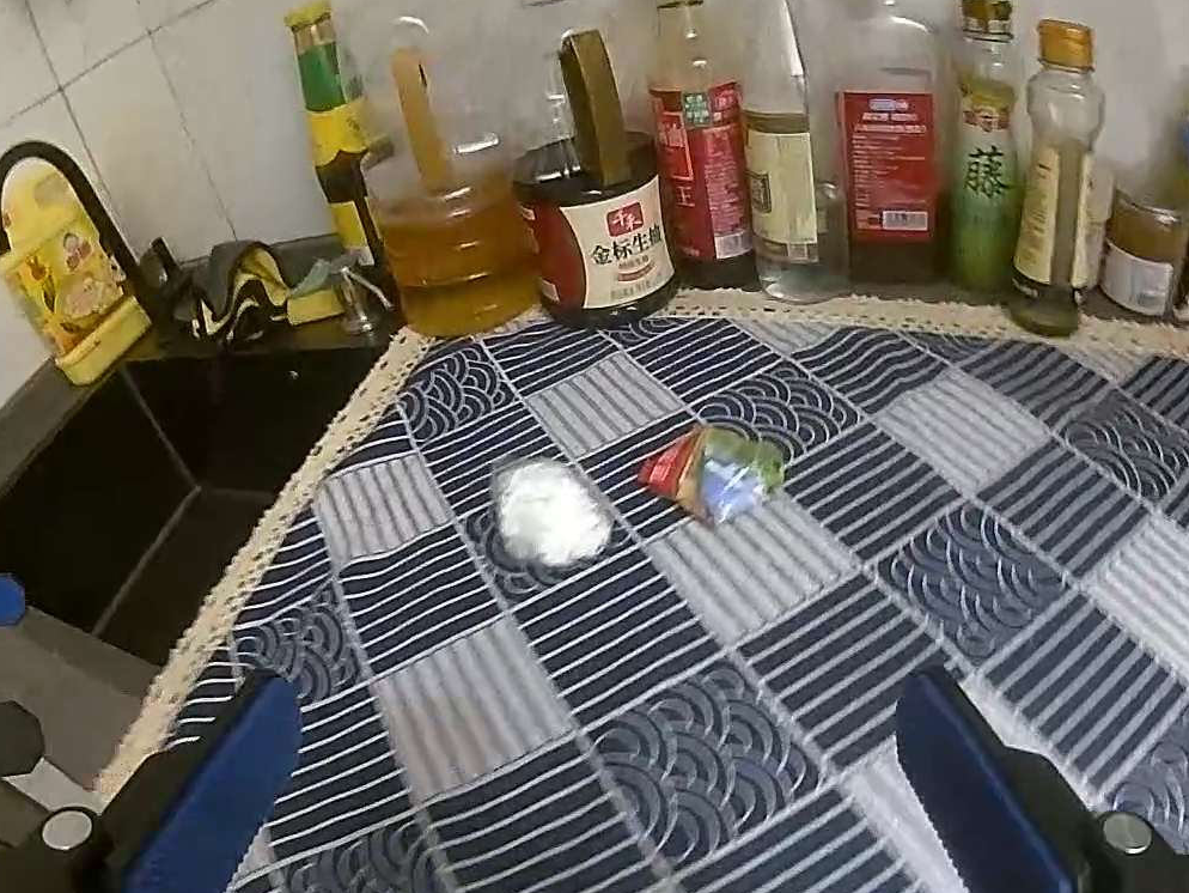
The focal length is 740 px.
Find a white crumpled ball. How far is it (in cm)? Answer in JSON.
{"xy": [553, 515], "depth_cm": 32.7}
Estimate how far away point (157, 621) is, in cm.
66.2
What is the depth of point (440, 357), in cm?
51.9
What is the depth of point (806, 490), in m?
0.36
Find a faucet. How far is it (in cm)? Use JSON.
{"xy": [103, 226], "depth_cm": 58.5}
